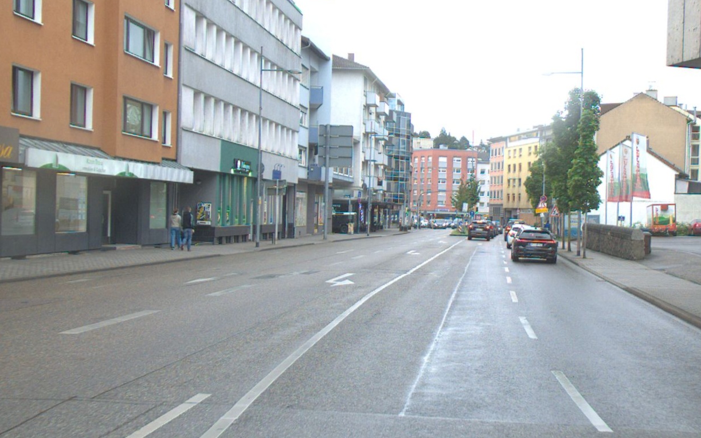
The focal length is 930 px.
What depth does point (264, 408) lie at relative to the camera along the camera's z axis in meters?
7.70

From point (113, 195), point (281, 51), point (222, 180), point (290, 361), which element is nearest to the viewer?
point (290, 361)

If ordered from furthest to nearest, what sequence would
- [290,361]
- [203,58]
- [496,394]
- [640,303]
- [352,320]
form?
[203,58]
[640,303]
[352,320]
[290,361]
[496,394]

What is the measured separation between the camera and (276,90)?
193 ft

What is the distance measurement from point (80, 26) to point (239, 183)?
19769 mm

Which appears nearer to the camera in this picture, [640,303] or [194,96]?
[640,303]

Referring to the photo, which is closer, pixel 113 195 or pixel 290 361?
pixel 290 361

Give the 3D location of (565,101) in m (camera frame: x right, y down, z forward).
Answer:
(11.70, -6.11, 49.68)

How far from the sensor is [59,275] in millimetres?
25303

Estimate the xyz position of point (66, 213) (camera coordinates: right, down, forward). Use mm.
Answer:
(-10530, -183, 35521)

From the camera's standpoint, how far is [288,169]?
61.5m

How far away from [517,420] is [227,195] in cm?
4188

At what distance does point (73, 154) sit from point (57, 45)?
3.28m

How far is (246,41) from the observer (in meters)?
50.6

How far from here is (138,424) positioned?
7079mm

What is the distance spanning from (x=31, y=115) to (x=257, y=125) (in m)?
26.1

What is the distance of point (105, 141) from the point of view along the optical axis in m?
33.3

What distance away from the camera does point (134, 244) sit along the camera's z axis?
37351 millimetres

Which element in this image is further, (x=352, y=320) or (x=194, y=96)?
(x=194, y=96)

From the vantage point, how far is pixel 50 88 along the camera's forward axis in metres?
29.5

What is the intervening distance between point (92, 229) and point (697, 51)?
74.0 ft

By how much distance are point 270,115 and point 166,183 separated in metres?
19.0

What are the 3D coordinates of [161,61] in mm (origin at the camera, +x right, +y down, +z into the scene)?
(-7420, -5929, 37363)
